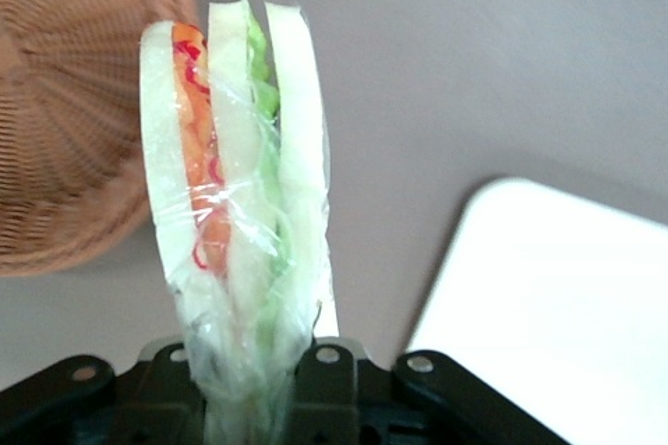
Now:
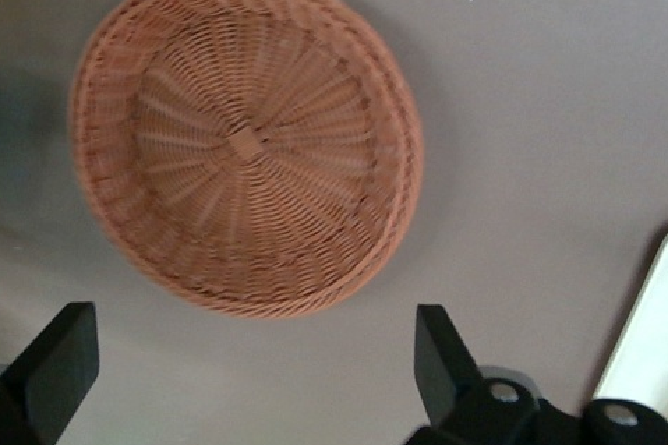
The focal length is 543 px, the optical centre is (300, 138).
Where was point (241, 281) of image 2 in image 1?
out of view
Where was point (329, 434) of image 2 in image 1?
hidden
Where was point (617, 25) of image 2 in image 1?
out of view
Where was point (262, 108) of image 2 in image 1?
[30, 11]
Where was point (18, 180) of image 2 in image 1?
out of view
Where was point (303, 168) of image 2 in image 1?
[74, 91]
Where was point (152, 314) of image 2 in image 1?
out of view
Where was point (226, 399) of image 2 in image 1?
out of view
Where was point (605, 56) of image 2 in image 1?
out of view
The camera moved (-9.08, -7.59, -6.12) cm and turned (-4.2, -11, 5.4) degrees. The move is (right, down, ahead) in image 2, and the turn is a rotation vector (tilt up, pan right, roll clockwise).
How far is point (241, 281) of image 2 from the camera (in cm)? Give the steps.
In image 1: out of view, so can't triangulate
Depth by eye ≈ 48.6 cm
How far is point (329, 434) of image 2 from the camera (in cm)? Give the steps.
In image 1: hidden, so can't triangulate
Depth by eye ≈ 55.6 cm
